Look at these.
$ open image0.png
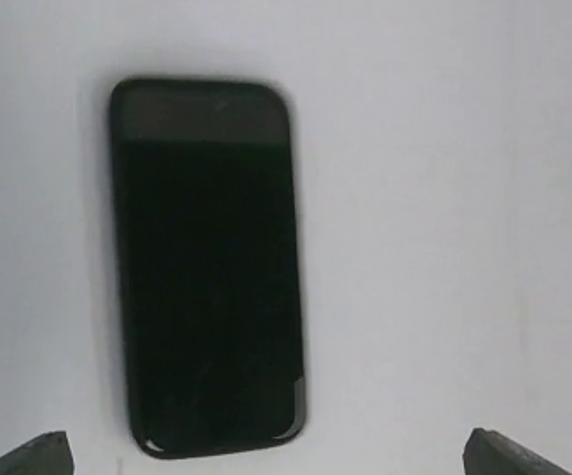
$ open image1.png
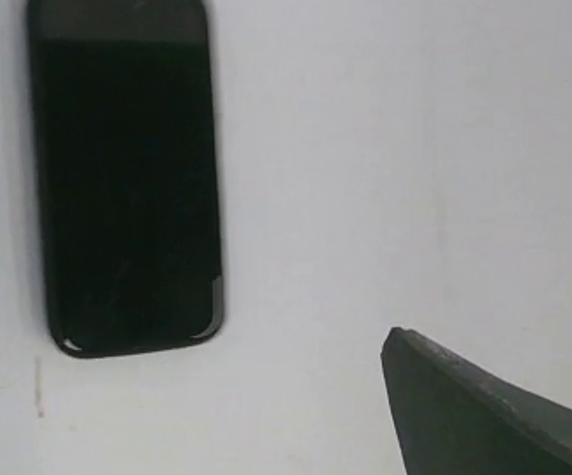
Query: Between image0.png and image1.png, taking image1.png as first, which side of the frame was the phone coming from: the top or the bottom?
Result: the top
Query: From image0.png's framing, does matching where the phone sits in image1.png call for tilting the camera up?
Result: no
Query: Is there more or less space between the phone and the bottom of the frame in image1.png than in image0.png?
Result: more
